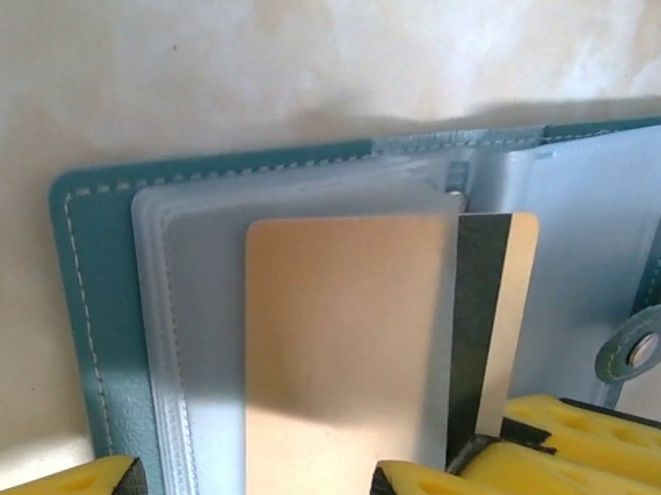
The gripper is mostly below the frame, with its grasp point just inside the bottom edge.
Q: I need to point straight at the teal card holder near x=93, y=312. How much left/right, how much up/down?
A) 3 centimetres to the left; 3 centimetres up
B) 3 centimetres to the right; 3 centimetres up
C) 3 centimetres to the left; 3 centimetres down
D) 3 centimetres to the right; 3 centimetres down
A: A
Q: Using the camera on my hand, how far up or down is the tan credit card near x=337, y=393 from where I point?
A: 1 centimetre up
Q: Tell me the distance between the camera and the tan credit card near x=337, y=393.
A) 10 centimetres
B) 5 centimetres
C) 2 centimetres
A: A
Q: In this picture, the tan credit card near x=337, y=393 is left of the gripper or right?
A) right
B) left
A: A
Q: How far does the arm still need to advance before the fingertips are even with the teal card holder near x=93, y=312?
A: 1 centimetre
